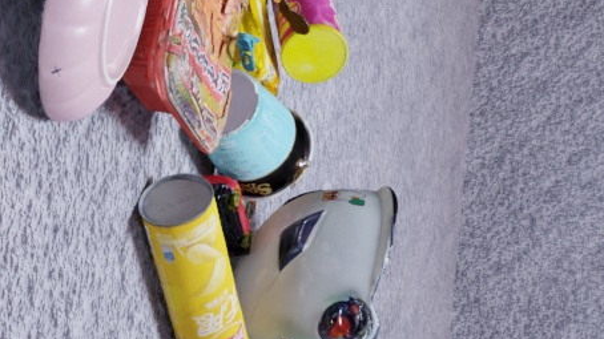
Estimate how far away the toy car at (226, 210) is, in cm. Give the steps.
Edge pixels: (218, 174), (245, 254)
Real size ≈ 8.6 cm
Size in the image = √((245 − 218)² + (254 − 174)²) = 84 px
Focal length ≈ 1220 px
Depth = focal length × real size ÷ size in the image = 1220 × 8.6 ÷ 84 = 124.9 cm
